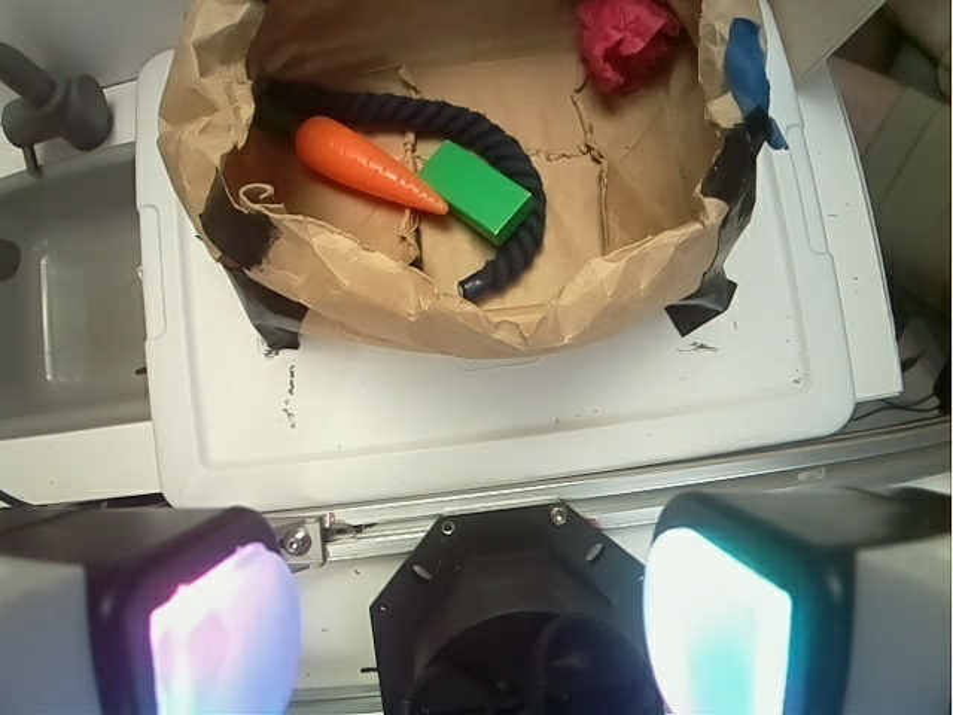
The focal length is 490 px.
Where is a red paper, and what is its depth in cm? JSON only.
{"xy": [626, 37], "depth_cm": 24.1}
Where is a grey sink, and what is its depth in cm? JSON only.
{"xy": [60, 298], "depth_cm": 29.5}
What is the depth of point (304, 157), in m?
0.27
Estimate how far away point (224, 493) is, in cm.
27.4
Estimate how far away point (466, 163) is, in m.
0.26
